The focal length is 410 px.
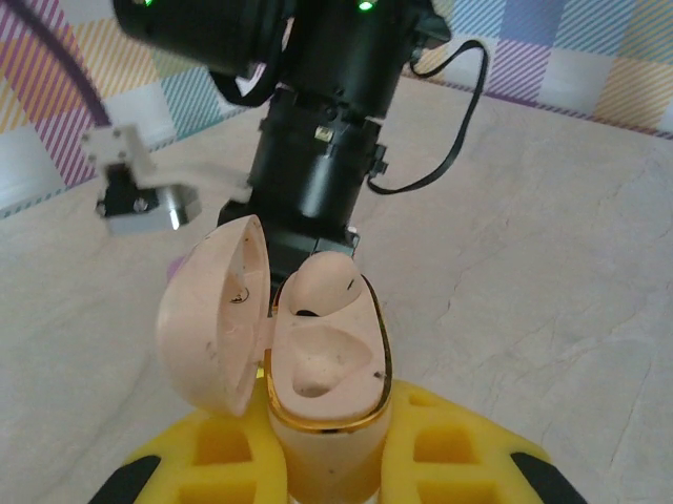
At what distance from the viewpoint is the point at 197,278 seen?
2.70 inches

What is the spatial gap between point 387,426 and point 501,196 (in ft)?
1.484

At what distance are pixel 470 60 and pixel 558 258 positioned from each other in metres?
0.490

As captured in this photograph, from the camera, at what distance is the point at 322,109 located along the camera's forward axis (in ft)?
0.597

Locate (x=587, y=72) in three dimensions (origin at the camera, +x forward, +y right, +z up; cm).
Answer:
(62.4, 39.2, 27.6)

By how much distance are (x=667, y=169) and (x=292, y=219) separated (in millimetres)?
533

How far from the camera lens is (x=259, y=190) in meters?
0.195

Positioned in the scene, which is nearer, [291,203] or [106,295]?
[291,203]

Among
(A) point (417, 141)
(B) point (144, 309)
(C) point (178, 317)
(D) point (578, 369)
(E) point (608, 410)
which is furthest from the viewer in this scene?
(A) point (417, 141)

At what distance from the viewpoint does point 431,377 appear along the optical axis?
0.994ft

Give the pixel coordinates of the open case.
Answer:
(327, 368)

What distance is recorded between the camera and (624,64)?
23.22 inches

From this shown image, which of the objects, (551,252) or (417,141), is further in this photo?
(417,141)

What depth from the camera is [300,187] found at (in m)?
0.190

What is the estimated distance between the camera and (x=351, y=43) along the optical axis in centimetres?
17.2

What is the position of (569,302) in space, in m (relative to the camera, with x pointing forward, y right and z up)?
(0.350, 0.204, -0.042)

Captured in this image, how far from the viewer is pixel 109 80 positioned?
21.18 inches

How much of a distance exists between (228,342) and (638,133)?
2.264 ft
